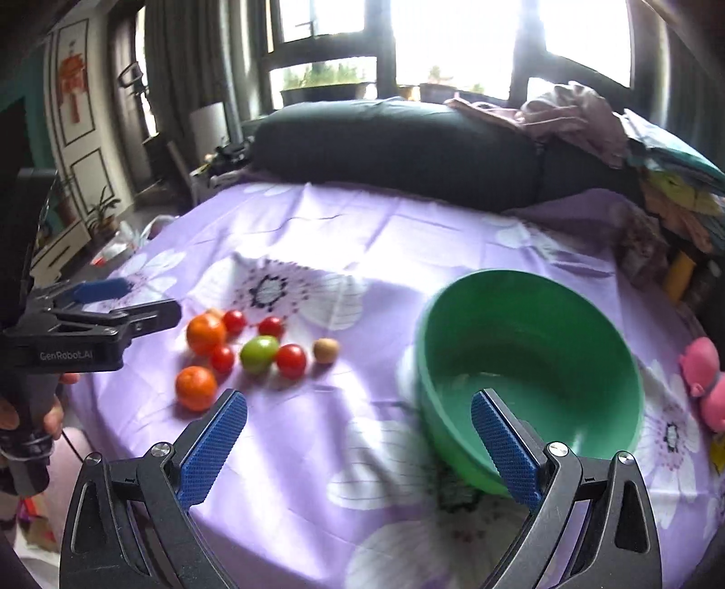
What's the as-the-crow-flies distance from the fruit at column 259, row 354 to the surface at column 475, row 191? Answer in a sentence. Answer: The distance from the fruit at column 259, row 354 to the surface at column 475, row 191 is 52.5 centimeters.
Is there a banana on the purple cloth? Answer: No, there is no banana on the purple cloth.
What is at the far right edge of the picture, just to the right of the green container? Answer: It is a pink, rounded object that looks like a toy.
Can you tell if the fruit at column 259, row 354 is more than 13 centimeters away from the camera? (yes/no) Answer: Yes.
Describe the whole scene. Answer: A surface covered with a purple floral cloth holds a small group of round red, orange, green and tan items beside a large green basin. Black gripper jaws with blue pads reach in from the bottom, and another gripper is held at the left. Behind the cloth are a dark cushioned backrest with fabric piled on it and bright windows.
